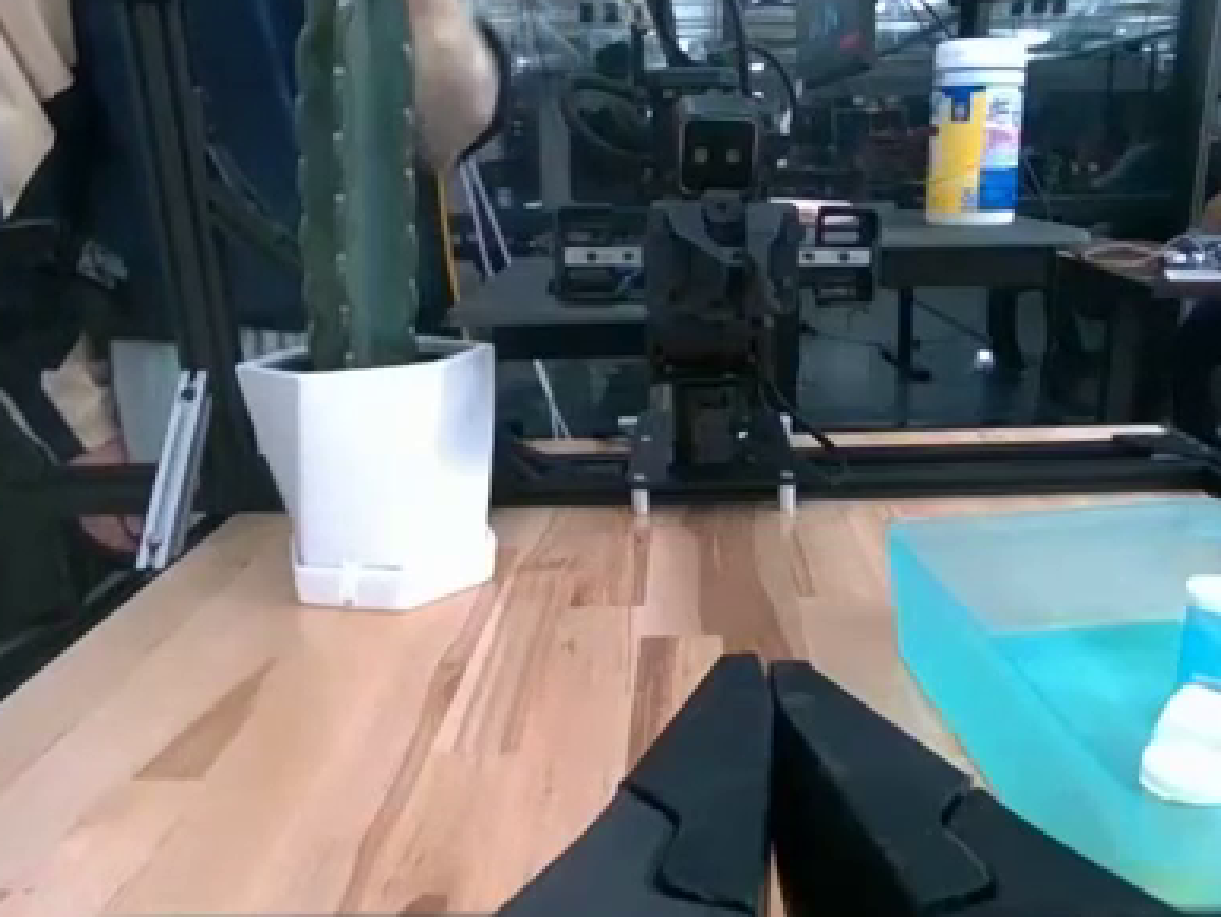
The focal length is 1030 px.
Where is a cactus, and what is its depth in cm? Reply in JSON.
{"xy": [356, 58], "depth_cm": 53.8}
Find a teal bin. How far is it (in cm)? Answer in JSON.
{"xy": [1038, 594], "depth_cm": 55.2}
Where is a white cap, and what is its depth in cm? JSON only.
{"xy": [1187, 772], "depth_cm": 31.9}
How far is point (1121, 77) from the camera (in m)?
3.16
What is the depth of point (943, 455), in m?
0.85
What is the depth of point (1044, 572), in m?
0.55
